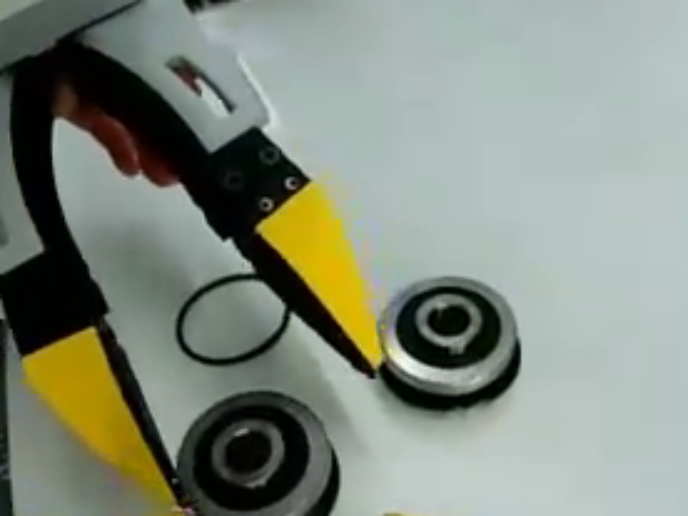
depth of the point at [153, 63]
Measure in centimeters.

13 centimeters.

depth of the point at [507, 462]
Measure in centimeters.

14 centimeters.

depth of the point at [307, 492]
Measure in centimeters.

12 centimeters.

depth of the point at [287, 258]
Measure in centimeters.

13 centimeters.

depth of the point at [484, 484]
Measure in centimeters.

13 centimeters.

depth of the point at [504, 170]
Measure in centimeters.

24 centimeters.

